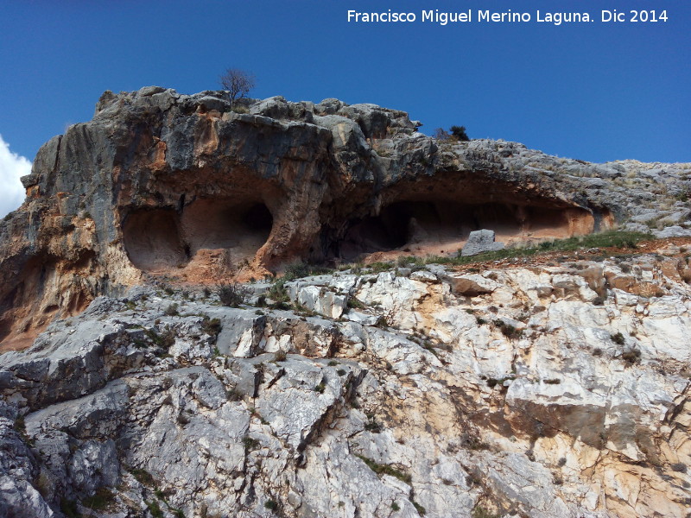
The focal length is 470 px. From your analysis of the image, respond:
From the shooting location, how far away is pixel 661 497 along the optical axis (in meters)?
9.50

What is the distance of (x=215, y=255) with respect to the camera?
56.3 feet

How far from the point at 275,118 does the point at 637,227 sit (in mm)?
13831

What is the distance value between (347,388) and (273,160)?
29.7 feet

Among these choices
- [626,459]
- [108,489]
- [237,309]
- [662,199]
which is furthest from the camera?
[662,199]

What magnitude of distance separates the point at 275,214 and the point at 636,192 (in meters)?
14.8

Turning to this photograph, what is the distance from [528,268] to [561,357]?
3.07 metres

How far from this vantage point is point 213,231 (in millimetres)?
18234

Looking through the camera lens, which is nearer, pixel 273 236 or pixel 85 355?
pixel 85 355

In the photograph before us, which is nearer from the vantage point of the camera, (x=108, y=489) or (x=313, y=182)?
(x=108, y=489)

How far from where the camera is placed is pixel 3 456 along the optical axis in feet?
23.2

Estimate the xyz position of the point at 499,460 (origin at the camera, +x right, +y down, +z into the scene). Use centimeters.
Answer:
(335, 438, 1024)

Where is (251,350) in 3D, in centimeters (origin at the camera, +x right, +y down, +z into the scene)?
(-232, 226, 1170)

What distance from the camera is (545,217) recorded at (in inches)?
838

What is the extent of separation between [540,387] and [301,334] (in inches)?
233

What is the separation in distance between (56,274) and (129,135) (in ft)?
19.3

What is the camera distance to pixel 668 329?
11.5 metres

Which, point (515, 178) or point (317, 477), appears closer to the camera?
point (317, 477)

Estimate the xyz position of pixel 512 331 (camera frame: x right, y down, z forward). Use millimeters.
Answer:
(4311, 1882, 12164)

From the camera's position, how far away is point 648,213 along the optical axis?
59.5ft

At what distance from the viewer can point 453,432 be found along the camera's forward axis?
10.7 metres

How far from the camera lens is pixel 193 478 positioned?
9.01 metres

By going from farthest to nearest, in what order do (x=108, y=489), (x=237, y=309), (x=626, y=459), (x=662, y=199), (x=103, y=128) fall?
(x=662, y=199)
(x=103, y=128)
(x=237, y=309)
(x=626, y=459)
(x=108, y=489)
